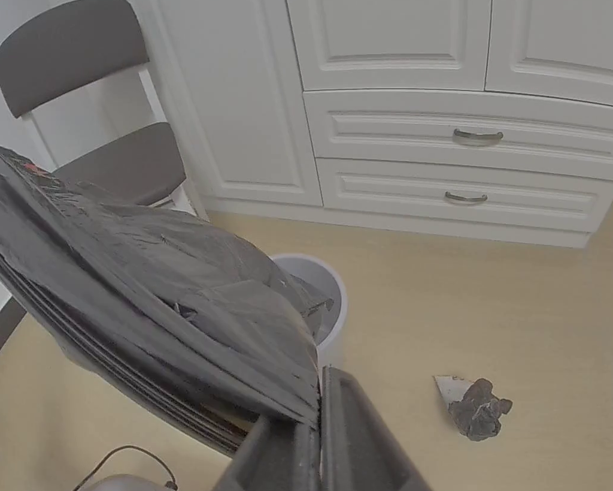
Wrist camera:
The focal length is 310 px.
<question>Guess how far the point at (84, 12) is from the lens. Give it in mm. A rough figure will do.</question>
<answer>507 mm</answer>
<question>So how far away from us is the point at (379, 16) in this picture (mm)? A rough figure will do.</question>
<answer>490 mm</answer>
<question>How far from the camera would you say the point at (454, 60) is (mm)? A rough figure will do.</question>
<answer>507 mm</answer>
<question>What's the camera depth reading for the point at (484, 202) (mm)? A rough figure will do.</question>
<answer>729 mm</answer>
<question>Estimate the camera's range to the point at (360, 108). Give it in mm. A rough figure will do.</question>
<answer>651 mm</answer>
<question>So is the point at (433, 198) further from the camera than 1000 mm, would you say? (Y/N)</question>
<answer>N</answer>
<question>For this image, determine the depth of the point at (344, 118). Give it in mm. A rough figure will do.</question>
<answer>683 mm</answer>
